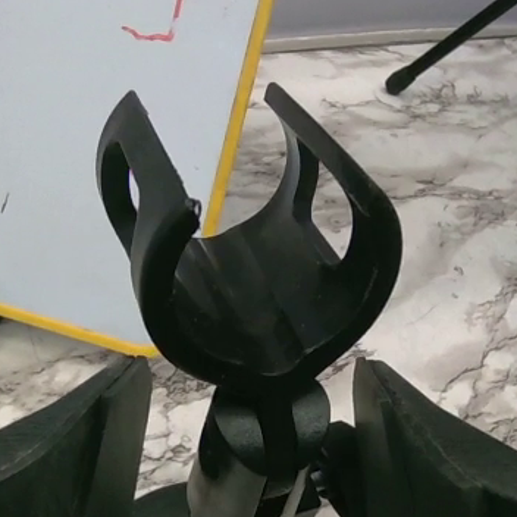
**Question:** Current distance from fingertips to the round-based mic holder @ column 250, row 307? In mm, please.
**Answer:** 41

